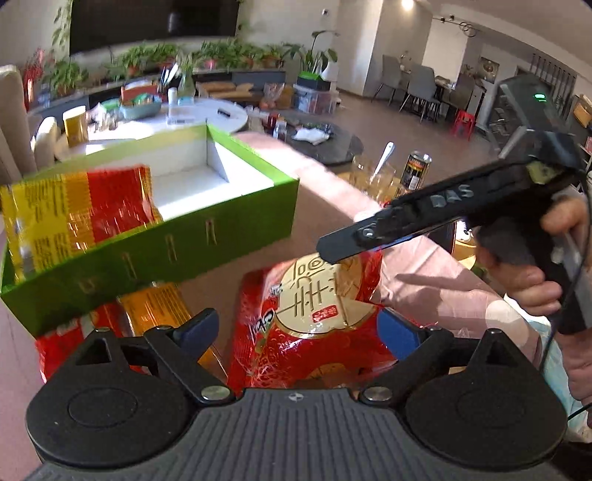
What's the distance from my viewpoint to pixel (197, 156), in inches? Depth: 15.0 inches.
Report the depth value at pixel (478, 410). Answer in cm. It's about 4.5 centimeters away.
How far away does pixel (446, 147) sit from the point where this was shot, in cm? The depth is 297.6 centimeters.
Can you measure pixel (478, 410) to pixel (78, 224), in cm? Around 23.2 centimeters, point to point.
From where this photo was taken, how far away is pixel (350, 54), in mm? The depth is 3418 millimeters.
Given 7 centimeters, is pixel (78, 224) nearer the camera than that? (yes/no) no
